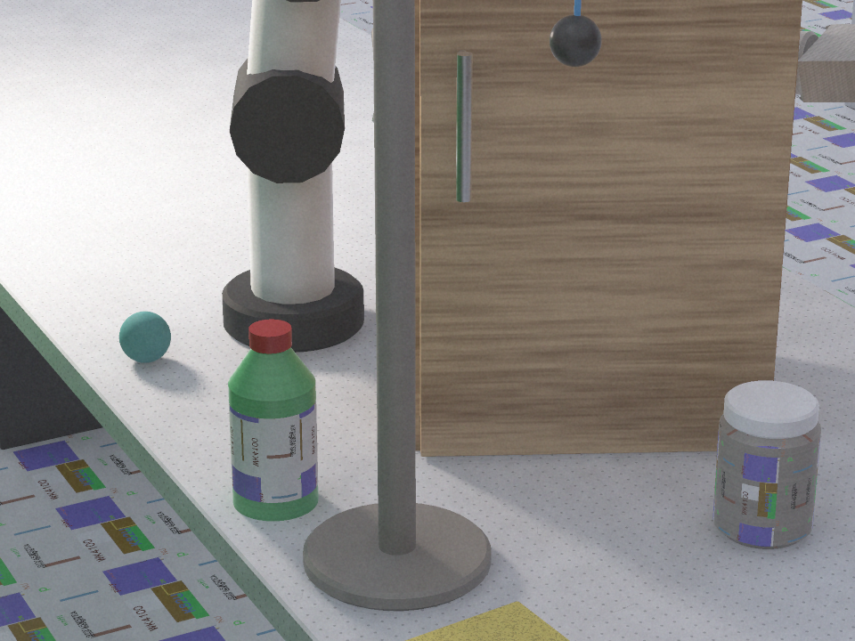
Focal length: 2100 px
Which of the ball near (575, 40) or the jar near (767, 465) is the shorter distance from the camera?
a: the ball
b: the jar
a

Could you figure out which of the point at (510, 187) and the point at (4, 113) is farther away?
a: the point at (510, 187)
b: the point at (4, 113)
b

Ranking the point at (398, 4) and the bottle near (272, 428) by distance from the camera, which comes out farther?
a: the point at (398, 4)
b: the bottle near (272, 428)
b

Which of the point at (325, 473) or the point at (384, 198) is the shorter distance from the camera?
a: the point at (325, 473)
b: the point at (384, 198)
b

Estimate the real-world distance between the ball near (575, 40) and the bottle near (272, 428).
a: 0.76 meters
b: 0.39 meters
b

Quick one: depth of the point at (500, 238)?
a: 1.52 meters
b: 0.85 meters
a

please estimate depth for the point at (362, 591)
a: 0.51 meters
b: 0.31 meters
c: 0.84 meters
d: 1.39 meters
d

